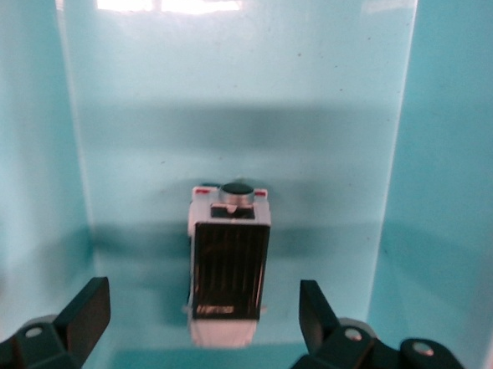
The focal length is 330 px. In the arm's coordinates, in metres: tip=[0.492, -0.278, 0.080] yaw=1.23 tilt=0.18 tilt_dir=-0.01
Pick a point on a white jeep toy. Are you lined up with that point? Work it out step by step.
White jeep toy: pixel (228, 261)
Spot straight below the gripper: (207, 261)
Offset right in the image ≈ 0.013 m
Offset up in the image ≈ -0.001 m
Image right, in the arm's axes = (cos(yaw), sin(yaw)) = (cos(1.23), sin(1.23)) = (0.334, 0.942)
Image up, in the arm's axes = (-sin(yaw), cos(yaw)) = (-0.942, 0.334)
Move = offset right × image right + offset up × image up = 0.013 × (0.334, 0.942) + (-0.001) × (-0.942, 0.334) = (0.005, 0.012) m
Target = tip + move = (0.492, -0.278) + (0.005, 0.012) = (0.497, -0.266) m
Length of the move = √(0.005² + 0.012²) = 0.013 m
Lined up (within 0.02 m)? 0.013 < 0.02, so yes
